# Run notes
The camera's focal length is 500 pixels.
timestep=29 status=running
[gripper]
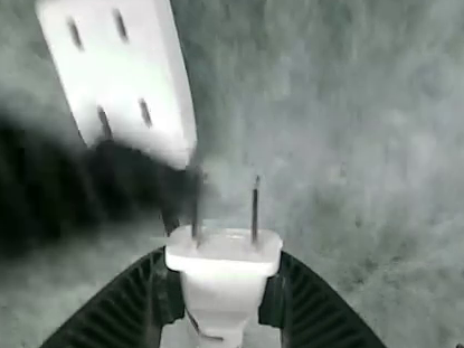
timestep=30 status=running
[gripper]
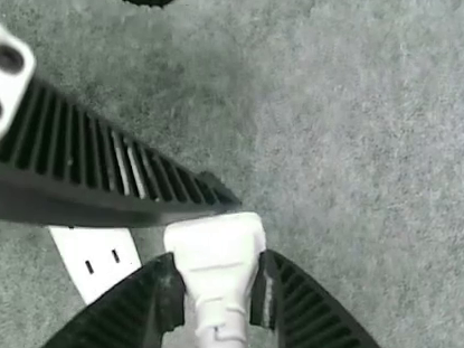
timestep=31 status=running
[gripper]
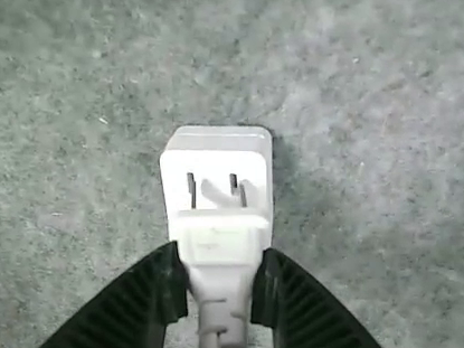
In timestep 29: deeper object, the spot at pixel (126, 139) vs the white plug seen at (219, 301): the spot at pixel (126, 139)
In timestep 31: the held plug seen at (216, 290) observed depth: 11.1 centimeters
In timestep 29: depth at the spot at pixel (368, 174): 15.9 centimeters
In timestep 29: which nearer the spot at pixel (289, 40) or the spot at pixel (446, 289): the spot at pixel (289, 40)
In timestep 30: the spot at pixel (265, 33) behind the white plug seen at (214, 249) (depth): 13.6 centimeters
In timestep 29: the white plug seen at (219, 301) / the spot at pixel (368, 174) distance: 7.0 centimeters
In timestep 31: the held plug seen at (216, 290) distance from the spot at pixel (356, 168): 6.2 centimeters
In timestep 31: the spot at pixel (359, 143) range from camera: 14.5 centimeters
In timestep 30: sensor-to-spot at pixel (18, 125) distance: 8.7 centimeters
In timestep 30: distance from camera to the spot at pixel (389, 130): 27.7 centimeters
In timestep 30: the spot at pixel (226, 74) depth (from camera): 24.7 centimeters
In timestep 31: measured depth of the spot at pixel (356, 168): 14.9 centimeters
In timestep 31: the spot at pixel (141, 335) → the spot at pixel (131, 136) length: 7.6 centimeters
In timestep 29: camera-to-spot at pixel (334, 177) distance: 16.1 centimeters
